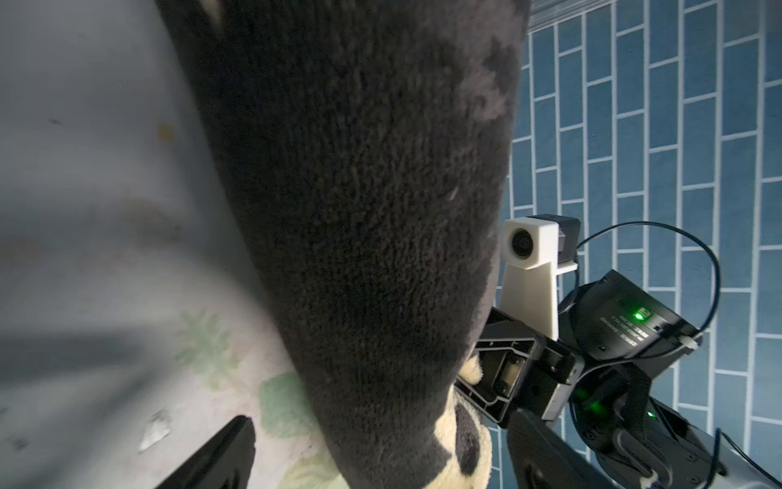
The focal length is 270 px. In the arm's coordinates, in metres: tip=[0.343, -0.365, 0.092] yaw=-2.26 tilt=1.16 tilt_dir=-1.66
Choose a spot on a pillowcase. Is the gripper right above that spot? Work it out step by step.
Pillowcase: at (359, 212)
Where the gripper would land: (381, 406)
Error right in the image ≈ -0.036 m
Error up in the image ≈ 0.057 m
Image right, in the arm's axes = (cos(yaw), sin(yaw)) = (cos(-2.26), sin(-2.26)) = (-0.636, -0.772)
Image up, in the arm's axes = (-sin(yaw), cos(yaw)) = (0.772, -0.636)
Move = error right * image right + error up * image up = -0.036 * (-0.636, -0.772) + 0.057 * (0.772, -0.636) = (0.067, -0.008) m
Target = tip + move = (0.343, -0.365) + (0.067, -0.008) = (0.410, -0.373) m
Length of the move = sqrt(0.067^2 + (-0.008)^2) = 0.067 m
Lined up (within 0.02 m)? 0.067 >= 0.02, so no
